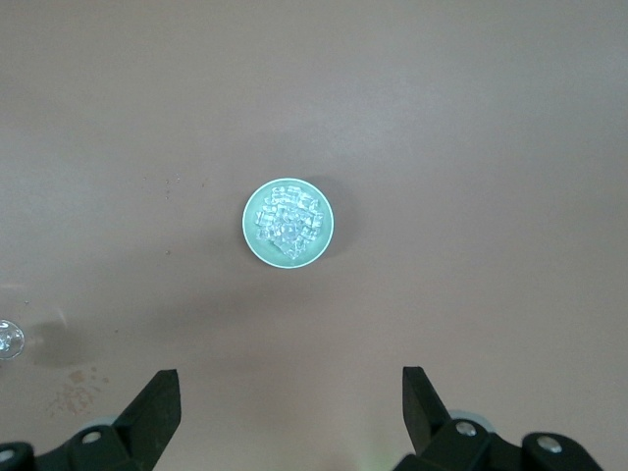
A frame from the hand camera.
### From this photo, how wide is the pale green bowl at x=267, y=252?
13.4 cm

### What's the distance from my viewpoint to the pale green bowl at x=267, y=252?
58.3 cm from the camera.

